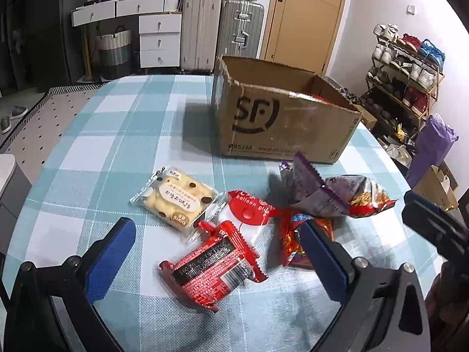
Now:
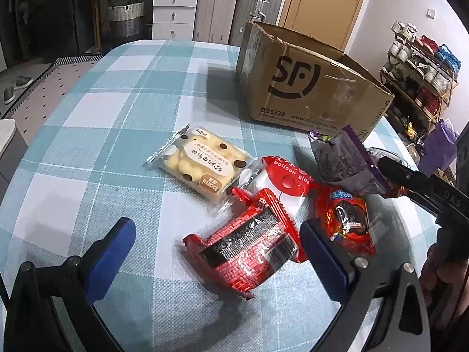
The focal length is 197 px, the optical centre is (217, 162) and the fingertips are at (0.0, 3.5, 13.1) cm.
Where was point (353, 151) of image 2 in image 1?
[307, 176]
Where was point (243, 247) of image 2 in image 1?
[202, 270]
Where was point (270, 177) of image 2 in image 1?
[231, 210]
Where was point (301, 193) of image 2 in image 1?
[260, 222]
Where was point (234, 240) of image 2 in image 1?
[195, 265]
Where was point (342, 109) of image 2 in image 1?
[307, 135]
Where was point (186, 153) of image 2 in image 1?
[161, 194]
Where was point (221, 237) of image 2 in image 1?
[185, 263]
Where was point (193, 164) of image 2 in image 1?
[167, 203]
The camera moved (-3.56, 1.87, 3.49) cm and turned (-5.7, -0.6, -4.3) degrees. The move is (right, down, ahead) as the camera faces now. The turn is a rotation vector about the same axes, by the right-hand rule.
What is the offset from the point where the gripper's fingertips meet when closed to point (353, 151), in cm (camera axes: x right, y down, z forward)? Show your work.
Same point in image 1: (307, 176)
Lens distortion: too large to triangulate
Estimated depth: about 16.3 cm
Right of the camera: about 13.6 cm
Down from the camera: about -1.1 cm
From the fingertips = (right, down, depth) - fingertips = (13.6, -1.1, 16.3) - (0.0, 3.5, 13.1) = (13.6, -4.6, 3.2) cm
Between the fingers? no
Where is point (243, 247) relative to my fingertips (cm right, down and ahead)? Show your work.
Same point in image 1: (202, 270)
Lens distortion: too large to triangulate
Estimated depth: about 12.7 cm
Right of the camera: about 1.8 cm
Down from the camera: about 5.9 cm
From the fingertips = (right, down, depth) - fingertips = (1.8, 5.9, 12.7) - (0.0, 3.5, 13.1) = (1.8, 2.4, -0.4) cm
Between the fingers? no
